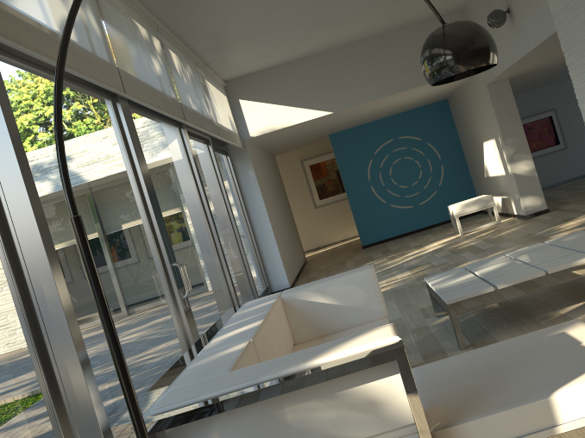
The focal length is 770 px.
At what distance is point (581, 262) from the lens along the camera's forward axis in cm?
438

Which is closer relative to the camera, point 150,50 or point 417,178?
point 150,50

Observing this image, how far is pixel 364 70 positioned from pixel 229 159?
87.8 inches

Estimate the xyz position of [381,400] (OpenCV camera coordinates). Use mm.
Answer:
(252, 511, 2153)

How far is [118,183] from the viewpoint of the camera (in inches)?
175

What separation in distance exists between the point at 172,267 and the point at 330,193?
13115 mm

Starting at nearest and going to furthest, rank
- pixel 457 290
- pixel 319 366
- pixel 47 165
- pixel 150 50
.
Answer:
pixel 319 366
pixel 47 165
pixel 457 290
pixel 150 50

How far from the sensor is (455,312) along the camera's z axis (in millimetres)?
4440

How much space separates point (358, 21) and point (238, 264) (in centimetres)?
336

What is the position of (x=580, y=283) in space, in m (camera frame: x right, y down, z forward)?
(2.01, 0.45, 5.24)

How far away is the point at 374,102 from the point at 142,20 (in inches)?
200

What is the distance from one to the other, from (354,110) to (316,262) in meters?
4.03

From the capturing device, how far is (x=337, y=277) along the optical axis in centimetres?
420

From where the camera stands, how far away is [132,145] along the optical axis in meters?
4.85

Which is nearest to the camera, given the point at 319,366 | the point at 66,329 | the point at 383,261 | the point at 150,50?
the point at 319,366

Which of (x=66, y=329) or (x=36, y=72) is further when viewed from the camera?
(x=36, y=72)

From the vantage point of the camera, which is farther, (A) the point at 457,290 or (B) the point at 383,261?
(B) the point at 383,261

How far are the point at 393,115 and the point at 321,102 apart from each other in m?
3.65

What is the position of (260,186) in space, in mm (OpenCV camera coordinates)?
(-450, -456, 10793)

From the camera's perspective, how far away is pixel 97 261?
3.70 meters

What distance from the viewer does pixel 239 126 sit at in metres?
10.7

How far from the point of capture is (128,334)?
12.6ft

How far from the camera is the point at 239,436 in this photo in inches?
85.9
